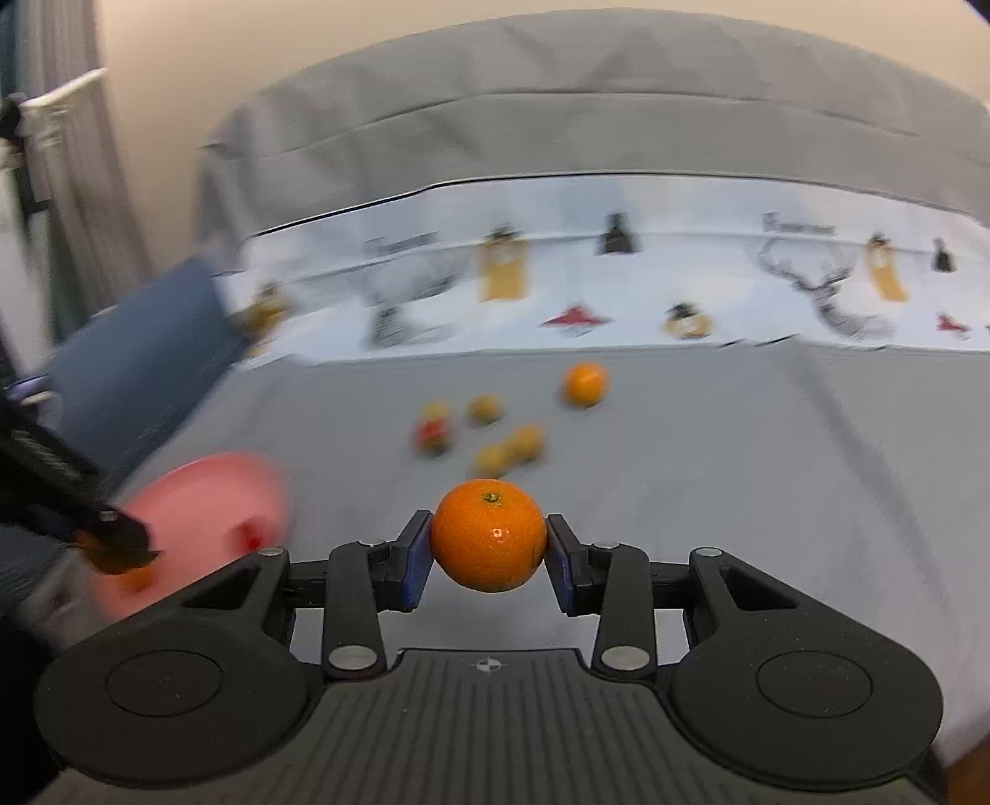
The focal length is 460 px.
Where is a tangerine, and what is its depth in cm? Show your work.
Position in the image: (489, 529)
Endpoints: (431, 535), (546, 535)
Size in the image = 546 − 431 = 115 px
Real size ≈ 3.2 cm
Depth = focal length × real size ÷ size in the image = 460 × 3.2 ÷ 115 = 12.8 cm
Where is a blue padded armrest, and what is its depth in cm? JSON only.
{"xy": [139, 367], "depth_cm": 42.8}
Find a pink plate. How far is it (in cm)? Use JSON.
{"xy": [221, 507], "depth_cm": 36.0}
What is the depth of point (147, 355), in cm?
44.4
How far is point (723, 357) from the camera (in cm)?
45.1
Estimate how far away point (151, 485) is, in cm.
36.2
